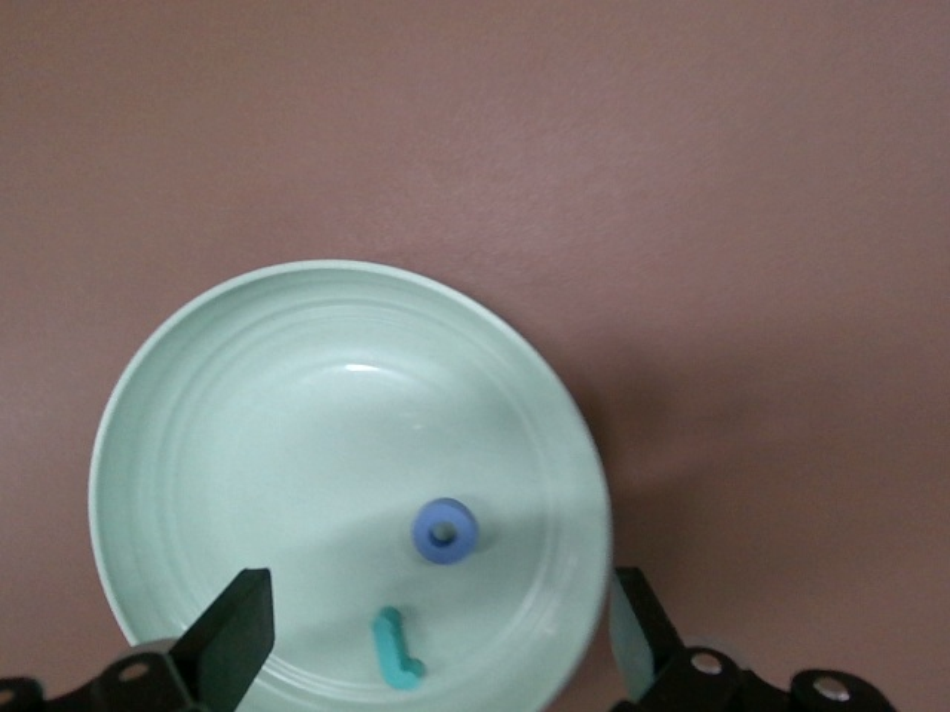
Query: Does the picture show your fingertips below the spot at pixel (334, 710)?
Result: no
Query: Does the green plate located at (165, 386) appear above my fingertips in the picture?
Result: yes
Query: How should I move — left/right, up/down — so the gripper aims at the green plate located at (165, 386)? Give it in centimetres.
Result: 11.2 centimeters to the left; 4.8 centimeters up
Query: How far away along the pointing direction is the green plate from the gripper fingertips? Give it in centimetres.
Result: 6.3 centimeters
